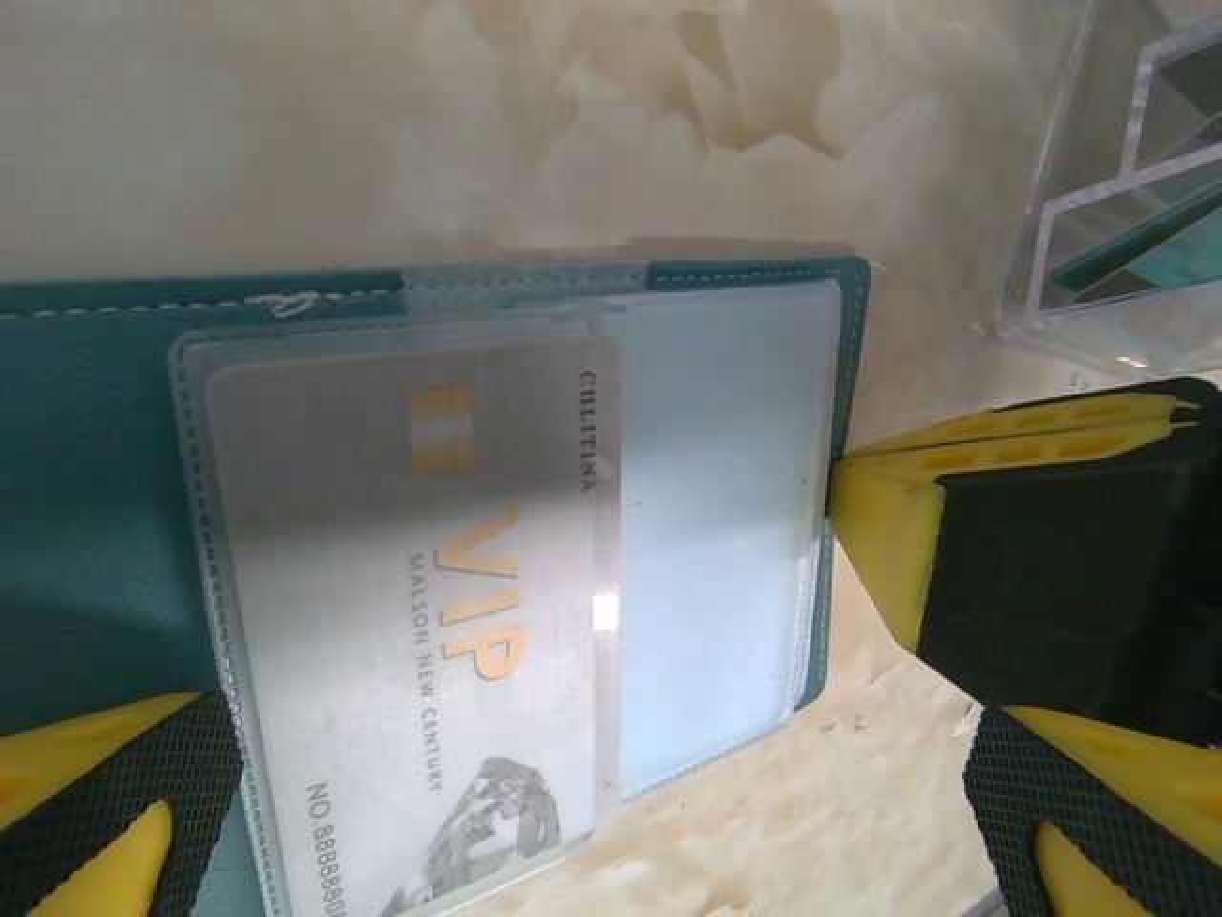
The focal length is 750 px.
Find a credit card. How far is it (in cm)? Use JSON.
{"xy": [411, 631], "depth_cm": 11.1}
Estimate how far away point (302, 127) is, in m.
0.092
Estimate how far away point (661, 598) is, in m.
0.140
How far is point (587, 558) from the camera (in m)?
0.127
